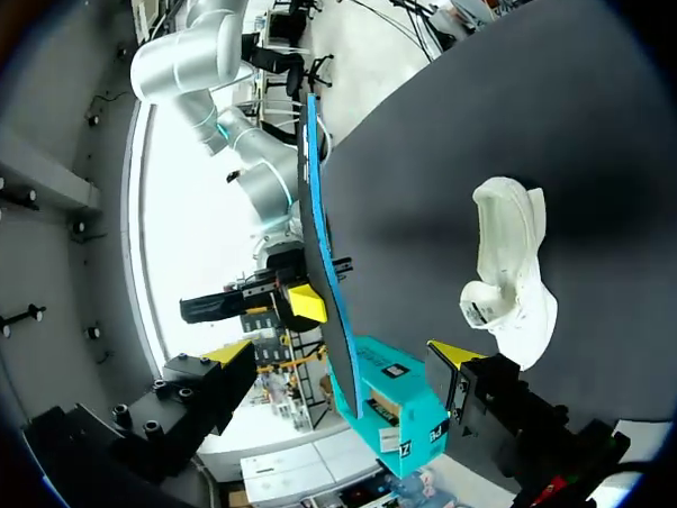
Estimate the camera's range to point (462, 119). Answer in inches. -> 13.5
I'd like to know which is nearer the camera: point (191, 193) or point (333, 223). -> point (333, 223)
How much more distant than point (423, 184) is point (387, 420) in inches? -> 6.7
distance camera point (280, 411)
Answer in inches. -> 115.6
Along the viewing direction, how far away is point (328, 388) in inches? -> 121.0
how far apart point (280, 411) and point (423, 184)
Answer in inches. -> 145.1
